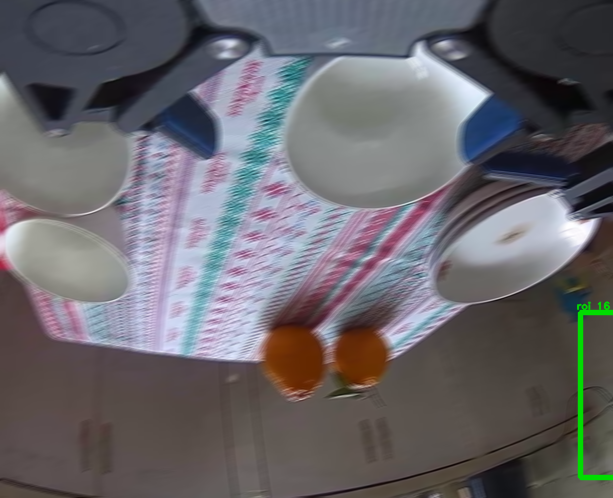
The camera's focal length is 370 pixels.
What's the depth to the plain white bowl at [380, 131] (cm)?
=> I'd estimate 22.2 centimetres.
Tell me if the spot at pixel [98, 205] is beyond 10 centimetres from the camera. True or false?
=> True
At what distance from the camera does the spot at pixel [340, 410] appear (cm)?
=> 110.6 centimetres, roughly.
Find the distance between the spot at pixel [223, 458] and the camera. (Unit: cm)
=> It's 90.7 centimetres away.
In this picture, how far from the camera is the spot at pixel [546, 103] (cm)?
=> Depth: 6.7 centimetres.
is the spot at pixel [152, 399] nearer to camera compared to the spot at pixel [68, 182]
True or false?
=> False
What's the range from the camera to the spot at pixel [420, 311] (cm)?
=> Approximately 49.0 centimetres.
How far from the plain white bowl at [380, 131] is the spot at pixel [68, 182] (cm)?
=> Estimated: 19.8 centimetres.
